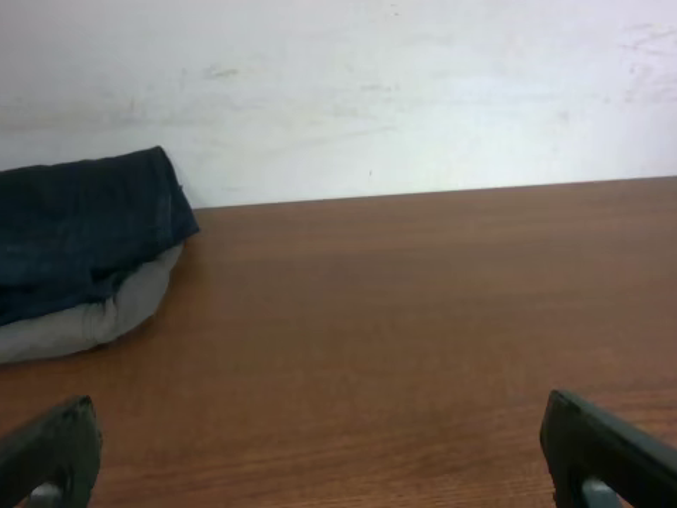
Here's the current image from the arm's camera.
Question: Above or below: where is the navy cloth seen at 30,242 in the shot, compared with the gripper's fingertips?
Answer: The navy cloth seen at 30,242 appears above the gripper's fingertips in the shot.

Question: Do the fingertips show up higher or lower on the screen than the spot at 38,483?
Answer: The fingertips are higher in the picture.

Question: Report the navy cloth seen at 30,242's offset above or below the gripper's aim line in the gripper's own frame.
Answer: The TCP, moving up or down in the end effector's frame to center on the navy cloth seen at 30,242, needs to go 10.0 cm down.

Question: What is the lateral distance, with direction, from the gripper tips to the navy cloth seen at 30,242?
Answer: For the navy cloth seen at 30,242: 27.0 cm left.

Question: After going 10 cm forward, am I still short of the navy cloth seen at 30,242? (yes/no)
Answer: Yes

